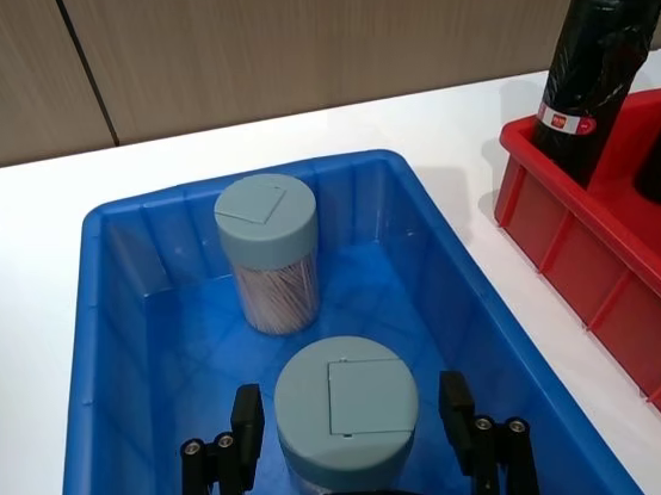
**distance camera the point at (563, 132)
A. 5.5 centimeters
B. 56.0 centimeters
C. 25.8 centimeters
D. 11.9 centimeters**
C.

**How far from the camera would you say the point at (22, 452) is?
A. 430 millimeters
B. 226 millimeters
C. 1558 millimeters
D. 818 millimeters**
B.

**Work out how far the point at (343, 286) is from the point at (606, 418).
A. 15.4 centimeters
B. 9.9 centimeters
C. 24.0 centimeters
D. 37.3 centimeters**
A.

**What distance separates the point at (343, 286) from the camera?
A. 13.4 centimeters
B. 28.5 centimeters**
B.

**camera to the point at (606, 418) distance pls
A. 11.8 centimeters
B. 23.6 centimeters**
B.

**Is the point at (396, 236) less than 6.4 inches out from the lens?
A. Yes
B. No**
B.

